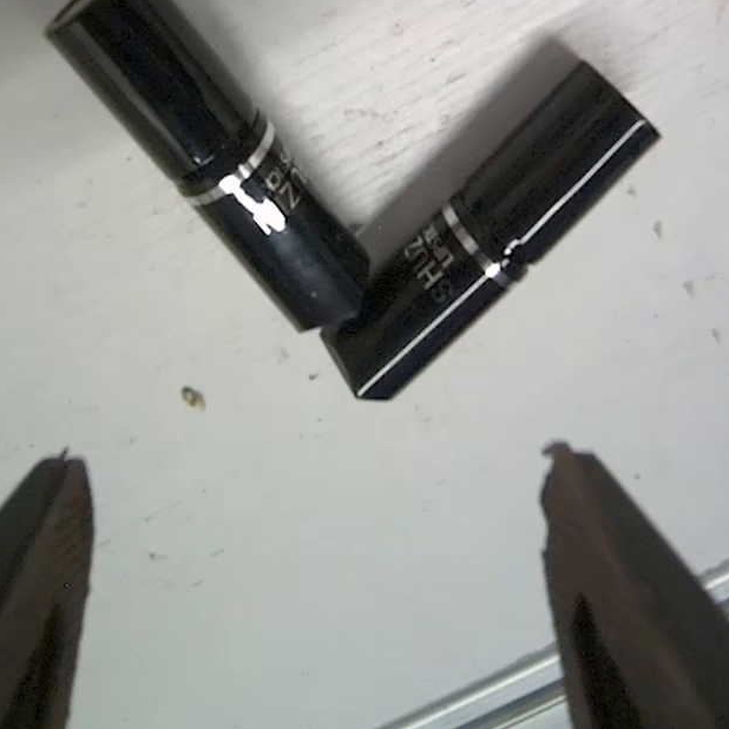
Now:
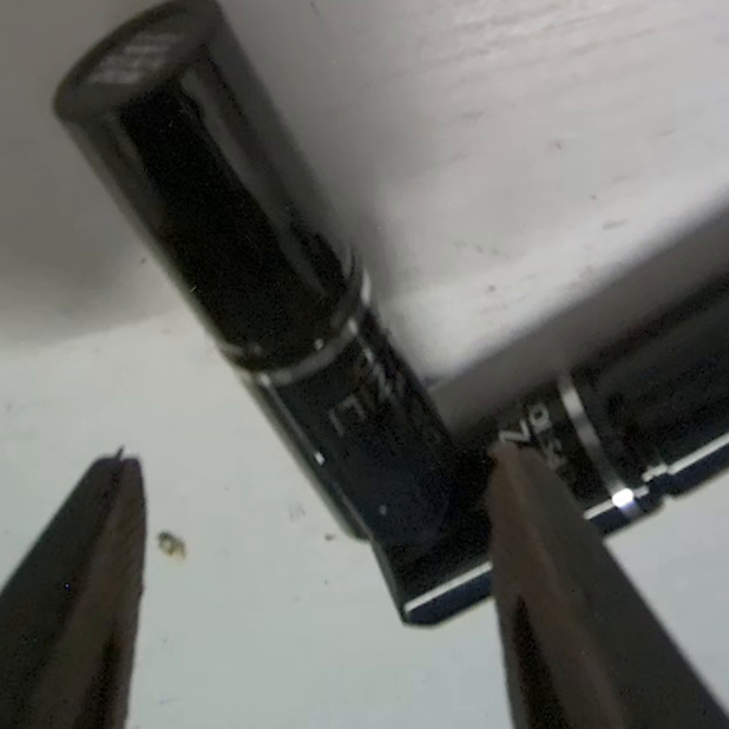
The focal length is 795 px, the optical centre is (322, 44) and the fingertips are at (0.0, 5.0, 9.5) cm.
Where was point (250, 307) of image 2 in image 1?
[187, 145]
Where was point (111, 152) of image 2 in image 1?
[84, 56]
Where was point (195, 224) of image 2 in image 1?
[144, 96]
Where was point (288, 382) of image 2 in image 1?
[220, 196]
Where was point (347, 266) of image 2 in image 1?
[252, 116]
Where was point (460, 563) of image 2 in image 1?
[385, 340]
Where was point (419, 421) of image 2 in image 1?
[342, 249]
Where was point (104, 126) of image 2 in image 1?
[75, 37]
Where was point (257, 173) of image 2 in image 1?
[181, 54]
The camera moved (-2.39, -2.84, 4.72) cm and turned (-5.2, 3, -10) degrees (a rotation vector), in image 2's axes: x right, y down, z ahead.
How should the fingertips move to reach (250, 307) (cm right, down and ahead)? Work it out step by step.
In image 1: (187, 145)
Lens distortion: small
Corrected for the turn = (187, 145) rotated by (5.2, -3, 10) degrees = (136, 45)
Shift in y = 45 - 307 = -262 px
Pixels from centre = 45 - 44 = 1 px
Depth = (focal length * move down - pixels from centre * move ahead) / shift = (795 * (-2.84) - 1 * 4.72) / (-262) = (-2257.8 - 4.72) / (-262) = -2262.52 / (-262) = 8.6 cm
Right of the camera ≈ -0.8 cm
Down from the camera ≈ 2.7 cm
From the fingertips = (right, down, depth) - fingertips = (-0.8, 2.7, 8.6) - (0.0, 5.0, 9.5) = (-0.8, -2.3, -0.9) cm
If I closed now, would that point be between the fingertips? no
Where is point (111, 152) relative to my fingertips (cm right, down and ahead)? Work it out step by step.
In image 1: (84, 56)
Lens distortion: small
Corrected for the turn = (84, 56) rotated by (5.2, -3, 10) degrees = (45, -63)
Shift in y = -63 - 152 = -215 px
Pixels from centre = -63 - 44 = -107 px
Depth = (focal length * move down - pixels from centre * move ahead) / shift = (795 * (-2.84) - (-107) * 4.72) / (-215) = (-2257.8 - (-505.04)) / (-215) = -1752.76 / (-215) = 8.2 cm
Right of the camera = (x - centre x) * depth / focal length = (111 - 322) * 8.2 / 795 = -2.2 cm
Down from the camera = (y - centre y) * depth / focal length = (152 - 44) * 8.2 / 795 = 1.1 cm
From the fingertips = (right, down, depth) - fingertips = (-2.2, 1.1, 8.2) - (0.0, 5.0, 9.5) = (-2.2, -3.9, -1.3) cm
If I closed now, would that point be between the fingertips? no
